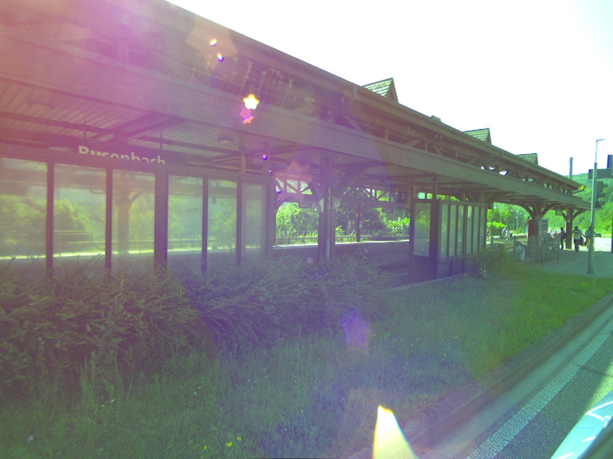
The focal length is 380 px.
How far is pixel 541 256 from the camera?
17088mm

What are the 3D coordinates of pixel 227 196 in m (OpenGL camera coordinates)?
(-1.16, 0.47, -5.54)

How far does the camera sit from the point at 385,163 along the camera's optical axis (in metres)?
8.47

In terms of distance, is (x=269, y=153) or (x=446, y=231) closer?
(x=269, y=153)

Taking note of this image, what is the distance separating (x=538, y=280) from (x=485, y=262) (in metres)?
1.31

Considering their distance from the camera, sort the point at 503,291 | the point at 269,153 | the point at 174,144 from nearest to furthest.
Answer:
the point at 174,144, the point at 269,153, the point at 503,291

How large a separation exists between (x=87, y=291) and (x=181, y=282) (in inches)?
107

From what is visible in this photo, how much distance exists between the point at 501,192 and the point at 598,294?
8.84 m

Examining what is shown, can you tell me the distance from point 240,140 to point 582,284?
834cm

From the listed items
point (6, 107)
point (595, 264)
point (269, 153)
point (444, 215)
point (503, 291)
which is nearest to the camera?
point (6, 107)

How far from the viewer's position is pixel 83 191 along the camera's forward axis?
13.7ft

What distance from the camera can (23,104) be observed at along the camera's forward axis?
430 cm

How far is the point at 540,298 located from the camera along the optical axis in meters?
7.33

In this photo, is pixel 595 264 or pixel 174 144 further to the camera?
pixel 595 264

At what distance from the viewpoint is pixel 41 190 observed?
12.8ft

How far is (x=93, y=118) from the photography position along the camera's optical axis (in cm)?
494

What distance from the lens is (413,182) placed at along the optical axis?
12996mm

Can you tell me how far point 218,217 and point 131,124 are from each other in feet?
6.19

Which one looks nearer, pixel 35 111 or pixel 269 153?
pixel 35 111

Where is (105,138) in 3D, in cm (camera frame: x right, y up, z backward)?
(-334, 146, -621)

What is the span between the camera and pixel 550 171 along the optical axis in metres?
22.7

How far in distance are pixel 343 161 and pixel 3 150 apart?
20.9 ft

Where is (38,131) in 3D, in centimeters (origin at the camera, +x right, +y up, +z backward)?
(-422, 149, -582)
